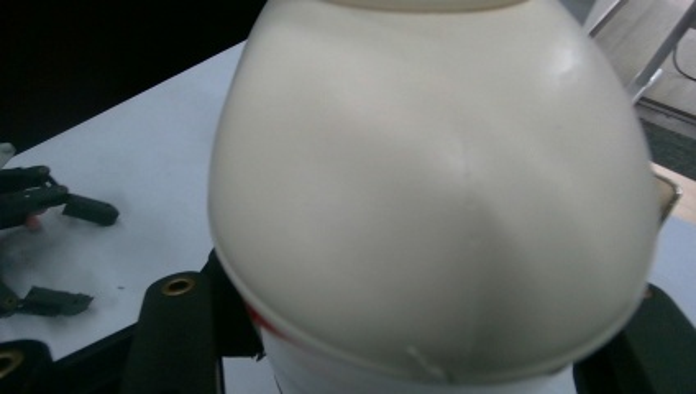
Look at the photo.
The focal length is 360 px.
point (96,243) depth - 0.323 m
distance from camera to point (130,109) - 0.437 m
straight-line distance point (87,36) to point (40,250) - 0.432 m
